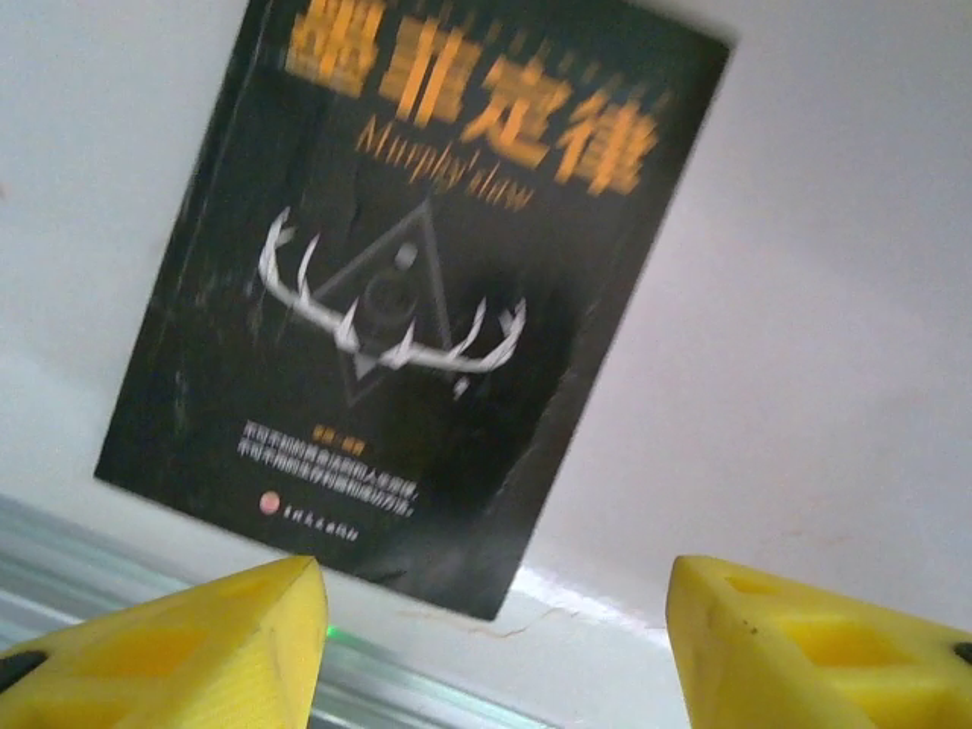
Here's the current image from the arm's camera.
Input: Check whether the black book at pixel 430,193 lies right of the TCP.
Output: no
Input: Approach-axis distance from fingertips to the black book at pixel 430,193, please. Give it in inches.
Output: 5.0 inches
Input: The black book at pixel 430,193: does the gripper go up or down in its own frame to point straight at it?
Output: up
